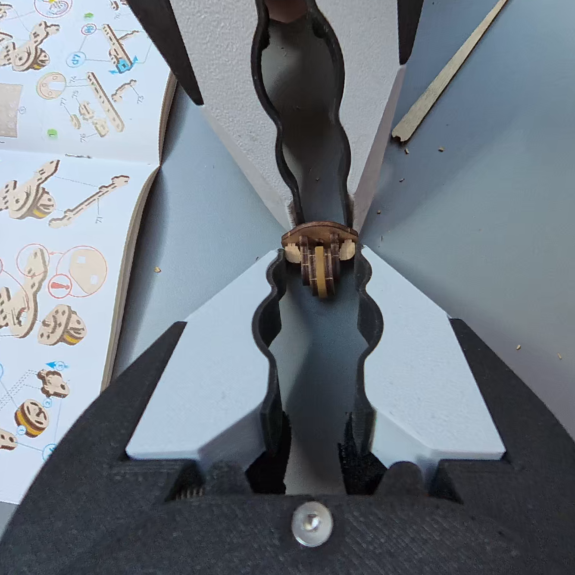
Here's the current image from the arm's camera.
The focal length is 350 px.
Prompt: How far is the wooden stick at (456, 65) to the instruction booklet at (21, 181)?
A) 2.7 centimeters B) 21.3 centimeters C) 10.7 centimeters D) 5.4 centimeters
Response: B

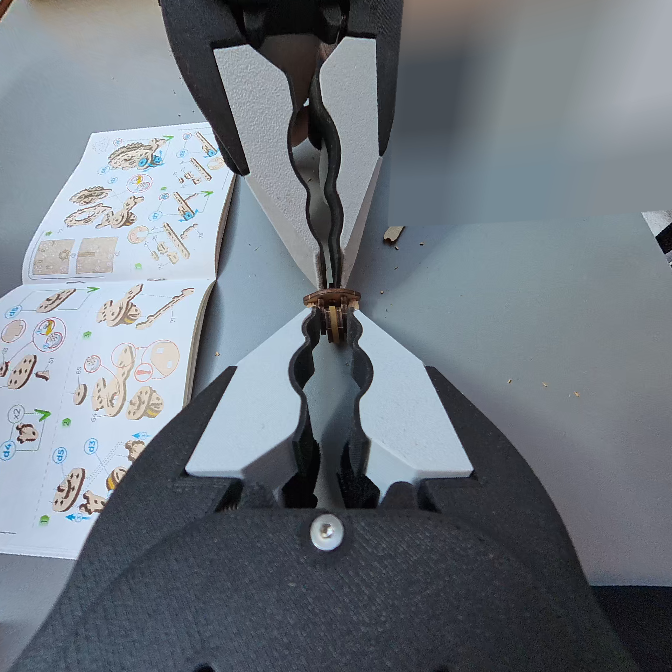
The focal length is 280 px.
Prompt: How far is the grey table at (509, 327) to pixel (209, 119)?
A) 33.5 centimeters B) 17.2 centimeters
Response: B

